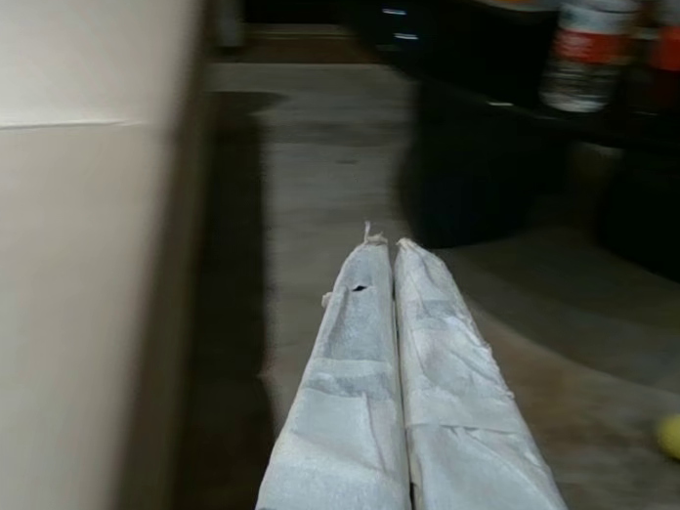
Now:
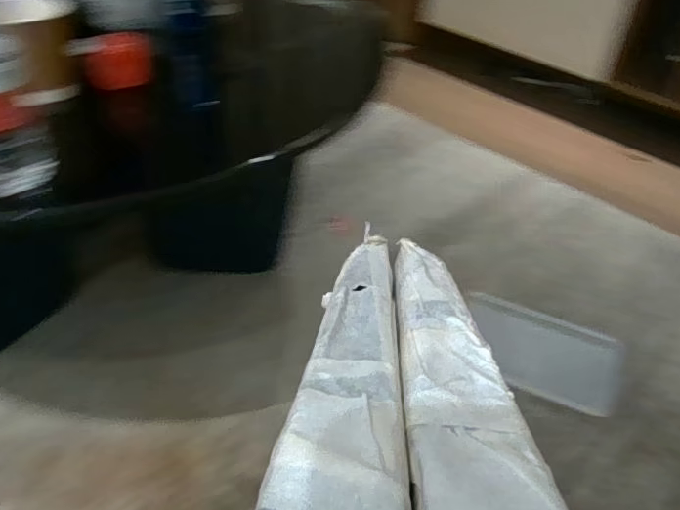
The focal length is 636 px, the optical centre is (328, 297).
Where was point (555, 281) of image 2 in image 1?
out of view
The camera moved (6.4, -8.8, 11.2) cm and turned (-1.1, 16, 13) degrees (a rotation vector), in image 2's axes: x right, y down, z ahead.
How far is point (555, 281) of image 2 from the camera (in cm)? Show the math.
Match in image 1: out of view, so can't triangulate
Depth ≈ 122.0 cm
